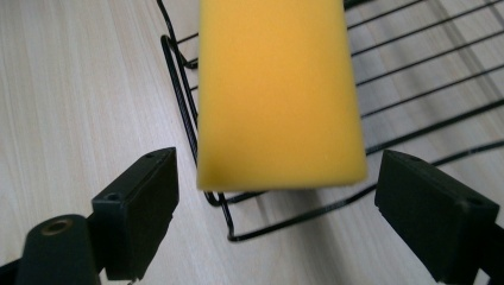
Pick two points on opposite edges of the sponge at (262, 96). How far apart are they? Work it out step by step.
Physical size ~ 7.1 cm
Edge pixels: (199, 96), (356, 96)
Size in pixels = 356 - 199 = 157 px
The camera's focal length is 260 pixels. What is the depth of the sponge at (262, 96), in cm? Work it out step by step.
Distance from the camera = focal length * physical size / size in pixels = 260 * 7.1 / 157 = 11.8 cm
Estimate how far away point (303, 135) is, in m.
0.108
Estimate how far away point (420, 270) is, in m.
0.151
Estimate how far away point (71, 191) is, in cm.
19.3
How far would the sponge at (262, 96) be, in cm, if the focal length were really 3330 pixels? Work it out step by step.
Distance from the camera = focal length * physical size / size in pixels = 3330 * 7.1 / 157 = 150.6 cm
